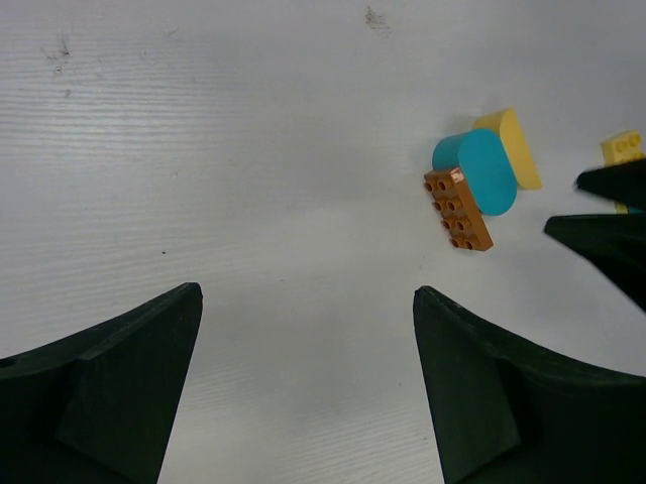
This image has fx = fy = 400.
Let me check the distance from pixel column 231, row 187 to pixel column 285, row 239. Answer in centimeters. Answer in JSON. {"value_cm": 4.8}
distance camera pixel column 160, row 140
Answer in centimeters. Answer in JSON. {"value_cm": 23.3}
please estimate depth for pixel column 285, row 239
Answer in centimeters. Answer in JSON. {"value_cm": 26.1}
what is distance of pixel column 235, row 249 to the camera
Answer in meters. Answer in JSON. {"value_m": 0.252}
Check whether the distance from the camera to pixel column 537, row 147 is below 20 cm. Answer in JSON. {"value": false}
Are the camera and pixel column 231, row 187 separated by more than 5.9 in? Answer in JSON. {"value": true}
